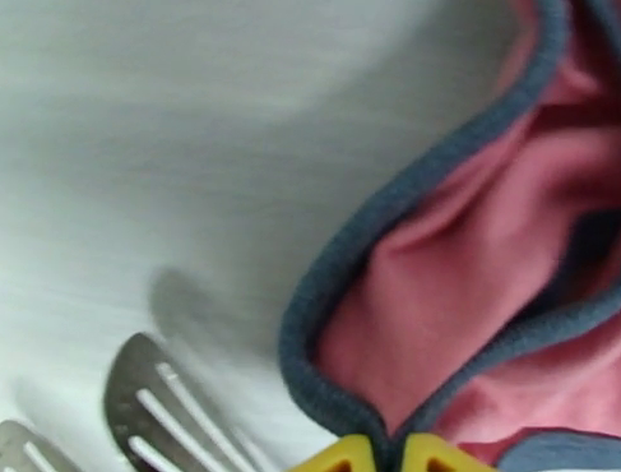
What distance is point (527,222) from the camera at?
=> Roughly 11.2 centimetres.
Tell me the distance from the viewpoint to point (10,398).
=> Roughly 12.8 centimetres.
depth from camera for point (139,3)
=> Roughly 10.4 centimetres.
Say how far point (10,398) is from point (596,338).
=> Roughly 16.0 centimetres.
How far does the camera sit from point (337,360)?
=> Roughly 11.3 centimetres.
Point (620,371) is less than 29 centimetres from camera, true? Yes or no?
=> Yes.
